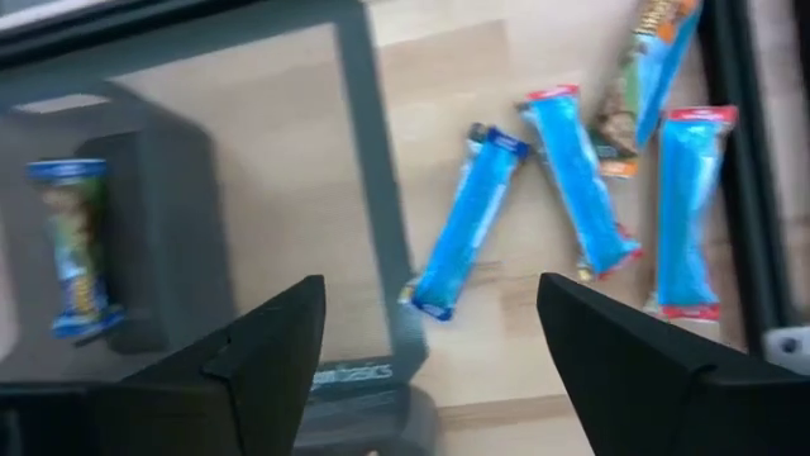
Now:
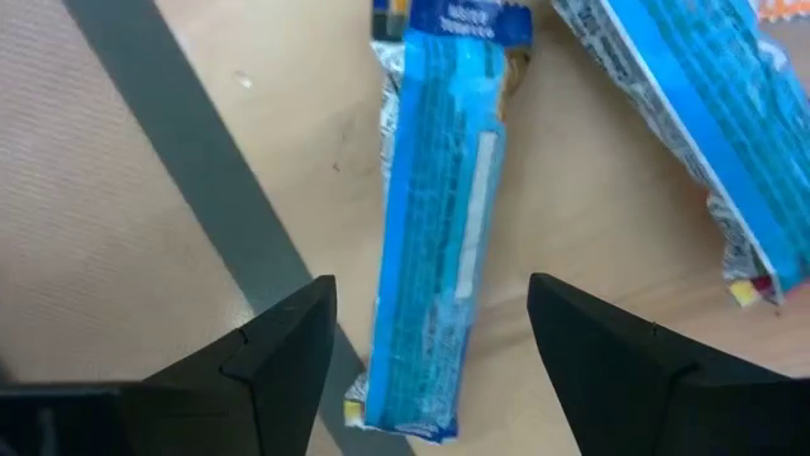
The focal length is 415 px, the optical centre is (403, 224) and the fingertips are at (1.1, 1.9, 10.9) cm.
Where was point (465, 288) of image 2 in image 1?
[476, 243]
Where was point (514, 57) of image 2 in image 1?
[519, 161]
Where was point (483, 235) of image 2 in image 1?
[490, 223]
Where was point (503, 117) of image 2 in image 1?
[510, 181]
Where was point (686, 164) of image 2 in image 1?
[570, 218]
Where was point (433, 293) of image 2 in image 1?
[464, 241]
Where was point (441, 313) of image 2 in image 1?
[464, 250]
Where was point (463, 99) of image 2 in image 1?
[497, 169]
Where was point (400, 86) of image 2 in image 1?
[475, 158]
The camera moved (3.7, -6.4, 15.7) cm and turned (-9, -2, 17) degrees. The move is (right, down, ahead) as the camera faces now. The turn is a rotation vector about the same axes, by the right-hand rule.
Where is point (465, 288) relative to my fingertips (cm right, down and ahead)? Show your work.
Same point in image 1: (476, 243)
Lens distortion: small
Corrected for the turn = (476, 243) rotated by (9, 2, -17) degrees = (484, 154)
Disparity in y = 154 - 288 = -134 px
Pixels from centre = 154 - 224 = -70 px
Depth = (focal length * move down - pixels from centre * move ahead) / disparity = (415 * (-6.4) - (-70) * 15.7) / (-134) = (-2656 - (-1099)) / (-134) = -1557 / (-134) = 11.6 cm
Right of the camera = (x - centre x) * depth / focal length = (465 - 403) * 11.6 / 415 = 1.7 cm
Down from the camera = (y - centre y) * depth / focal length = (288 - 224) * 11.6 / 415 = 1.8 cm
Offset = (right, down, depth) - fingertips = (1.7, 1.8, 11.6) - (1.1, 1.9, 10.9) = (0.6, -0.1, 0.7) cm
Is that point where the fingertips would close? maybe
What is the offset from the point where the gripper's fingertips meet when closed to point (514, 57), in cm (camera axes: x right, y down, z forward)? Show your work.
Same point in image 1: (519, 161)
Lens distortion: small
Corrected for the turn = (519, 161) rotated by (9, 2, -17) degrees = (505, 56)
Disparity in x = 505 - 514 = -9 px, too small to triangulate
Estimated depth ≈ 10.4 cm
Right of the camera = (x - centre x) * depth / focal length = (514 - 403) * 10.4 / 415 = 2.8 cm
Down from the camera = (y - centre y) * depth / focal length = (57 - 224) * 10.4 / 415 = -4.2 cm
Offset = (right, down, depth) - fingertips = (2.8, -4.2, 10.4) - (1.1, 1.9, 10.9) = (1.7, -6.1, -0.5) cm
Is that point where the fingertips would close? no
